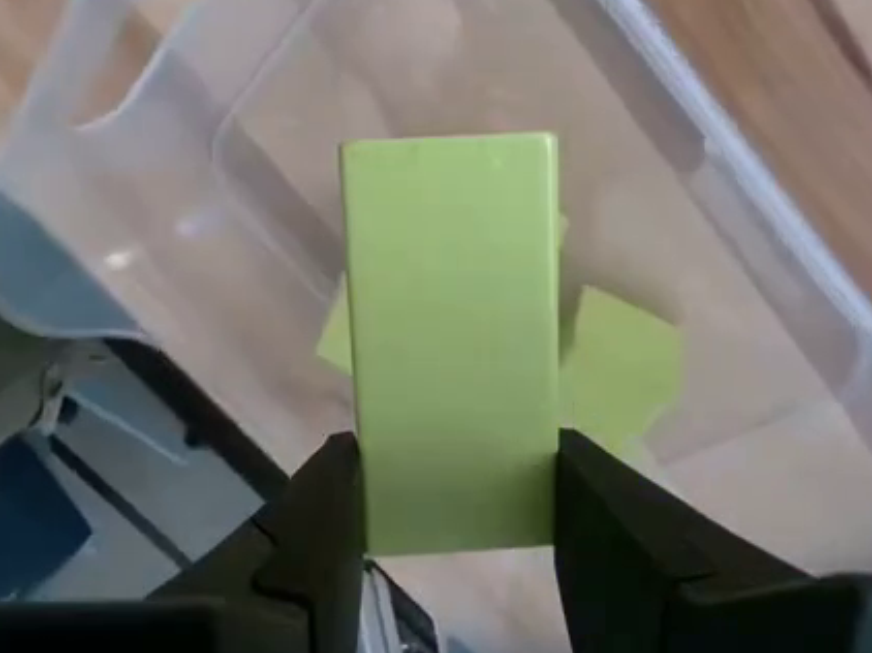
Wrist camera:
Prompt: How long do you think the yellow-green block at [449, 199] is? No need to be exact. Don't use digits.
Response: Six centimetres.

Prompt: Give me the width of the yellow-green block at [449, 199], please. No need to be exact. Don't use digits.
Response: Three centimetres.

